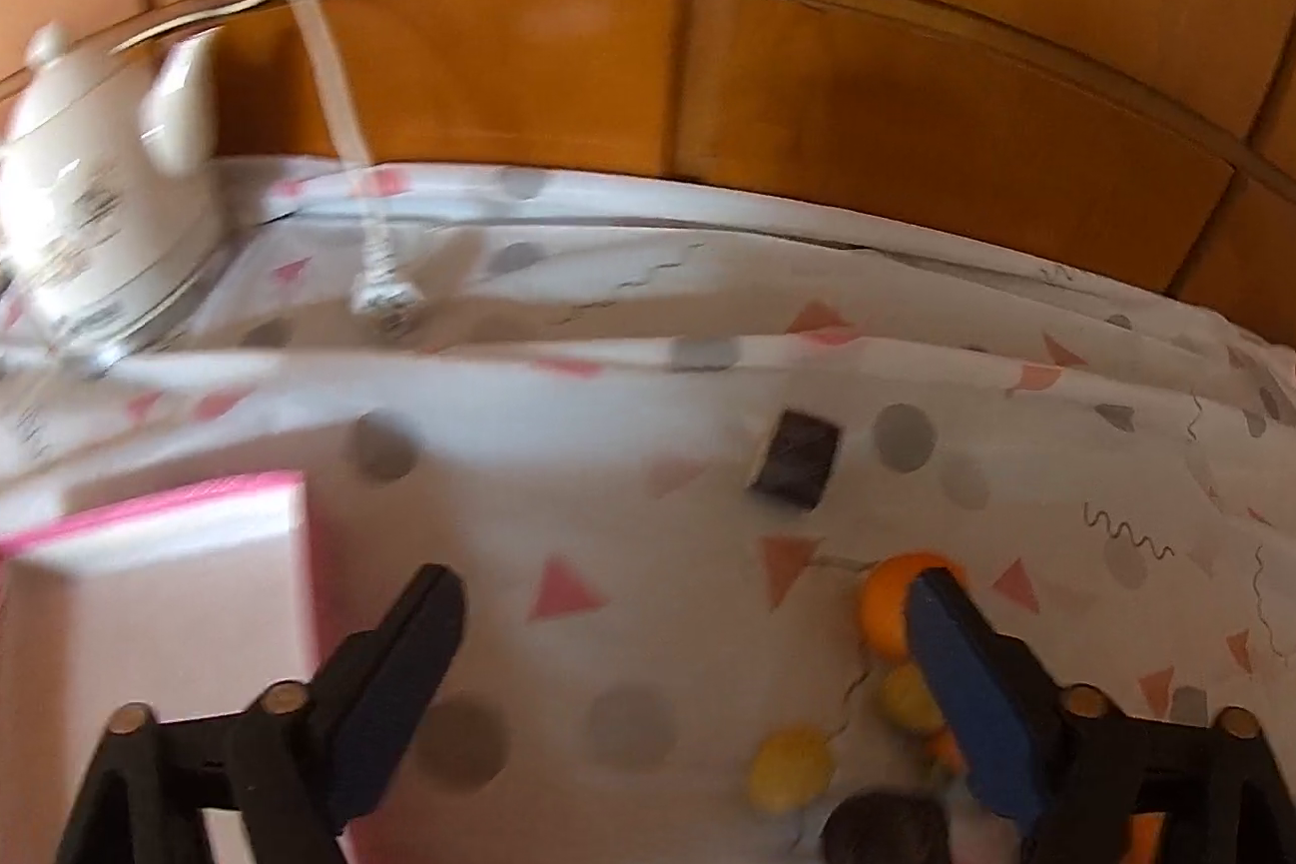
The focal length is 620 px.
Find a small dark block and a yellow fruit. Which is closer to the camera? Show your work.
Small dark block: at (797, 455), depth: about 21.5 cm
Yellow fruit: at (792, 770), depth: about 15.3 cm
Compare the depths: 15.3 < 21.5
Answer: yellow fruit
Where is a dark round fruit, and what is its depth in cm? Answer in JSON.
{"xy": [888, 851], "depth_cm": 13.0}
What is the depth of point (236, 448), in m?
0.19
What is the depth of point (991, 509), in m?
0.24
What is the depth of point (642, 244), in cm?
31.1
